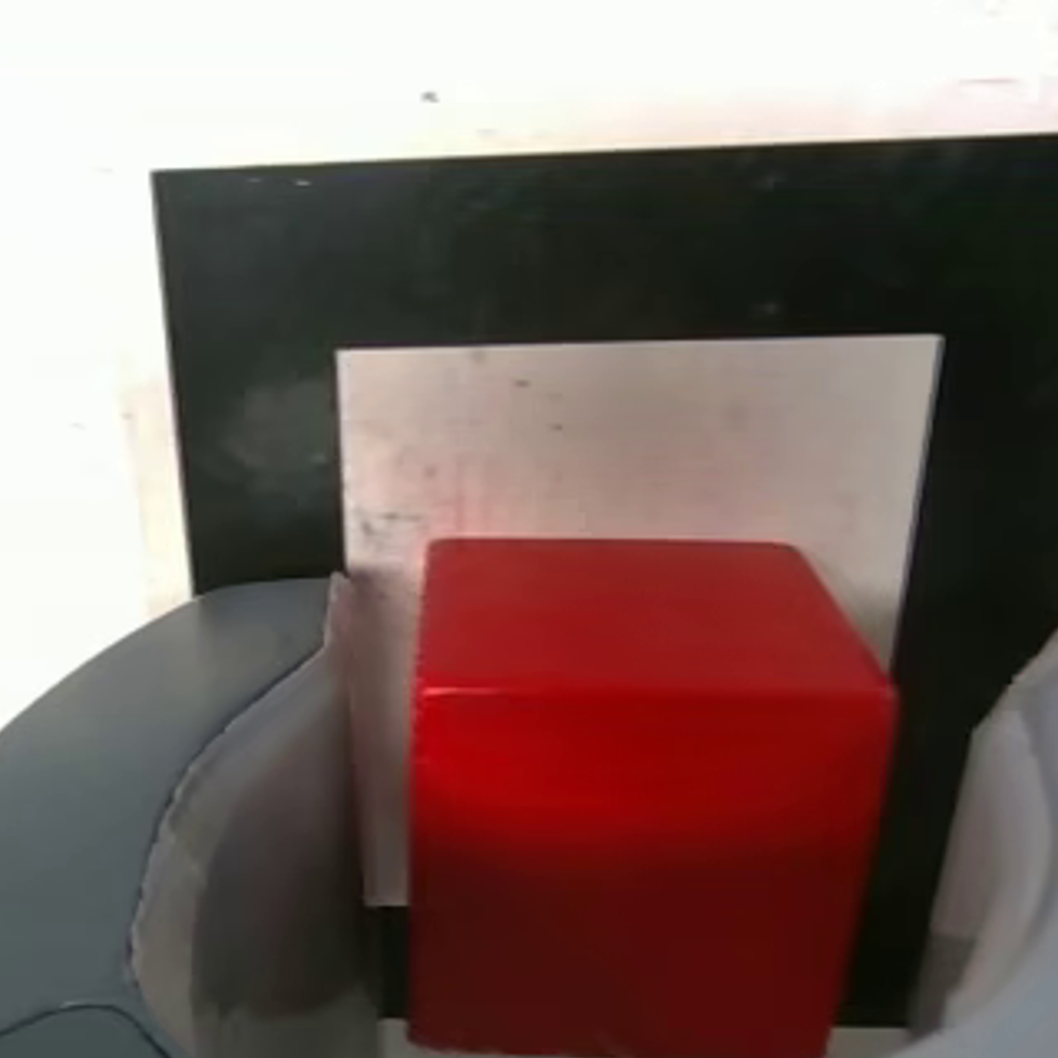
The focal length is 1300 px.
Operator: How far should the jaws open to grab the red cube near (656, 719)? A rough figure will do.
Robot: 0.04 metres
